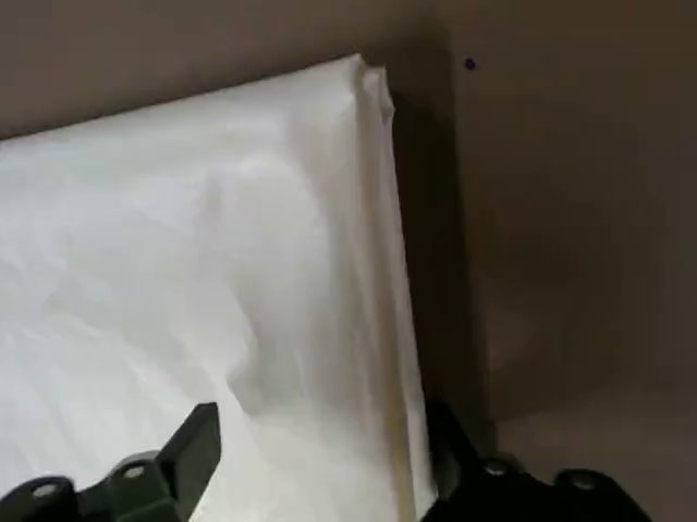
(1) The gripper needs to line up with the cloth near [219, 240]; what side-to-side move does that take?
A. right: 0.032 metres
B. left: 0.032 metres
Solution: B.
